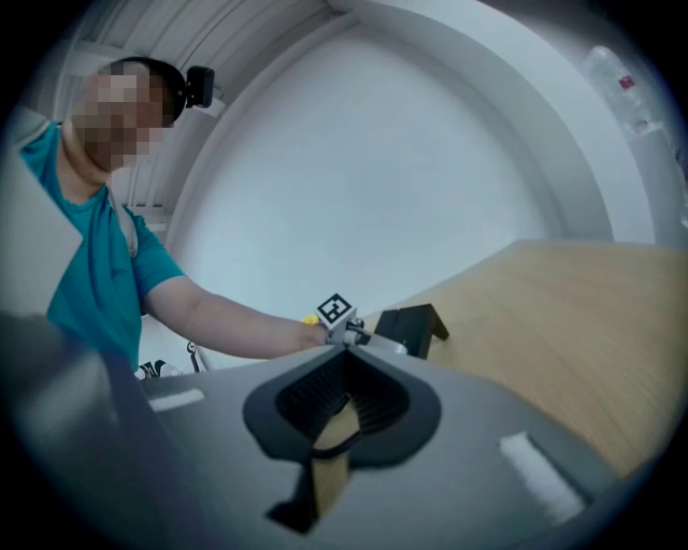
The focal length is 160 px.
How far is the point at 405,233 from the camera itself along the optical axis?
0.60 metres

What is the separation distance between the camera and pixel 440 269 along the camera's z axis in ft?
1.90

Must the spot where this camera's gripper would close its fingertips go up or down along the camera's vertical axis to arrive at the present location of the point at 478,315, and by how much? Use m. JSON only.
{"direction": "down", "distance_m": 0.053}

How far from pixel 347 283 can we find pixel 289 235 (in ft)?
1.26

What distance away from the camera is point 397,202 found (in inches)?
23.56

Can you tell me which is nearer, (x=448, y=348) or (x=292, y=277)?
(x=448, y=348)

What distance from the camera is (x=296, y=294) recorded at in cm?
84.6

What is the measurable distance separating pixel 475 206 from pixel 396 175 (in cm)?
33.6

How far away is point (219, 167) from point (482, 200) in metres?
1.65

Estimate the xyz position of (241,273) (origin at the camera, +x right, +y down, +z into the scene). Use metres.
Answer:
(-0.707, 0.011, 0.993)

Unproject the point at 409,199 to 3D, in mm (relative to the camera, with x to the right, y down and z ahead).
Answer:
(249, -285, 581)

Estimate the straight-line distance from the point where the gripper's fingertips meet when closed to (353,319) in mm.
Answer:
188

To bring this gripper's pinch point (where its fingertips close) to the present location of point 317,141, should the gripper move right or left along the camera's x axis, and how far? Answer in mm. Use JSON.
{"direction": "left", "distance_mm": 129}

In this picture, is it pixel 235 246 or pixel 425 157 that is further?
pixel 235 246

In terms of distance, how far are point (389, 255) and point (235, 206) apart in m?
1.01

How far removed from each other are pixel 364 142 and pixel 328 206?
335mm

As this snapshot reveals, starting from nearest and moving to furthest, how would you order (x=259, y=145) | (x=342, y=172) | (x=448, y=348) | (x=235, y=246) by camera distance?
(x=448, y=348), (x=342, y=172), (x=259, y=145), (x=235, y=246)

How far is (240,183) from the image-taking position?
86.9 cm

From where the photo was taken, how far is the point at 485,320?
0.29m

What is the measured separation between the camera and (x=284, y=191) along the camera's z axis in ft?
2.51

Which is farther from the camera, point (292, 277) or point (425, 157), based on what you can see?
point (292, 277)

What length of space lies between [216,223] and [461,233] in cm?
152.6

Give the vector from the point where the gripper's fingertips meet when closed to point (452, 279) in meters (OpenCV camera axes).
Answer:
(0.406, -0.023, 0.437)

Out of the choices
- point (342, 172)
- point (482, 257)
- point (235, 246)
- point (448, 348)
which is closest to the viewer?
point (448, 348)

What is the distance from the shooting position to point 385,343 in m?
0.25

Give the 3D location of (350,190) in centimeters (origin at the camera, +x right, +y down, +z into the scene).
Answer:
(2.4, -34.8, 65.2)

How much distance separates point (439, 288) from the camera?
548 millimetres
